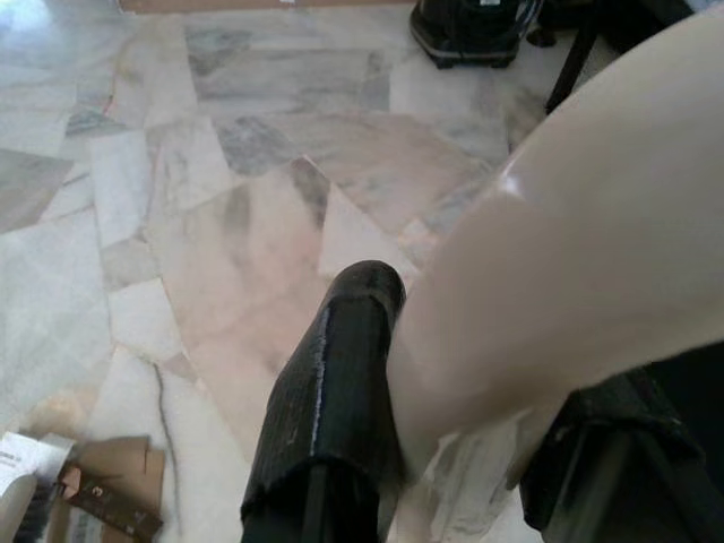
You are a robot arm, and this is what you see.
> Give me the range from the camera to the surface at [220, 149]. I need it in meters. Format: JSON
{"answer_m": 1.087}
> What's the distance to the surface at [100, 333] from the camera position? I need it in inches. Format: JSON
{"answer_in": 32.9}
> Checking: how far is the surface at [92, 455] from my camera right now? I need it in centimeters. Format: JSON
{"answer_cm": 72.4}
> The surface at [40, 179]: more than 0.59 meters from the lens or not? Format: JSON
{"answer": true}
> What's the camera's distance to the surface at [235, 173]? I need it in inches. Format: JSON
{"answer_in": 41.3}
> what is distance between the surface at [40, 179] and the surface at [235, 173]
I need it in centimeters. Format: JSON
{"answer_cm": 43.8}
